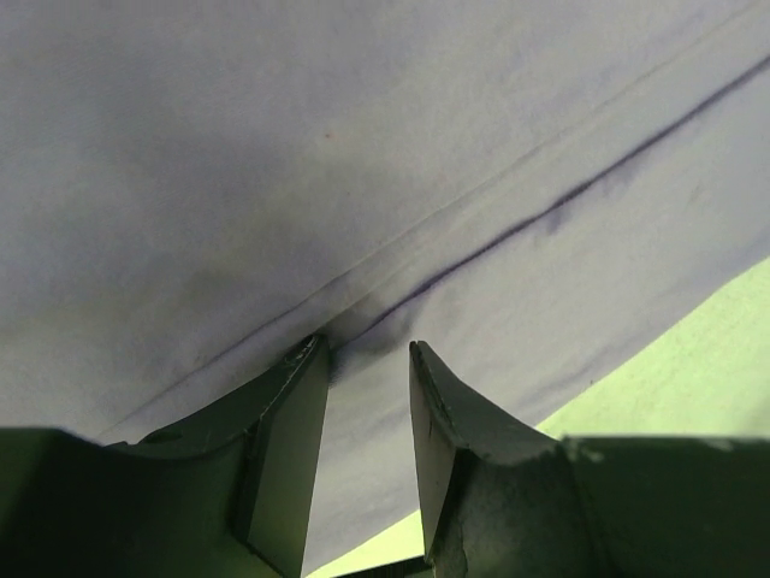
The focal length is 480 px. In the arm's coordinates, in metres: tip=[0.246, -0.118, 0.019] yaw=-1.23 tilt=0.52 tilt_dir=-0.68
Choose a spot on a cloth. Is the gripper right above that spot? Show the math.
Cloth: pixel (242, 177)
Spot straight below the gripper: (357, 335)
Offset right in the picture ≈ -0.028 m
Offset up in the picture ≈ 0.059 m
Picture right, in the arm's axes = (cos(yaw), sin(yaw)) = (cos(-1.23), sin(-1.23)) = (0.334, -0.942)
Picture up, in the arm's axes = (-sin(yaw), cos(yaw)) = (0.942, 0.334)
Move = offset right × picture right + offset up × picture up = -0.028 × (0.334, -0.942) + 0.059 × (0.942, 0.334) = (0.046, 0.046) m
Target = tip + move = (0.246, -0.118) + (0.046, 0.046) = (0.292, -0.072) m
Length of the move = √(0.046² + 0.046²) = 0.065 m
Lined up (within 0.02 m)? 0.065 ≥ 0.02, so no
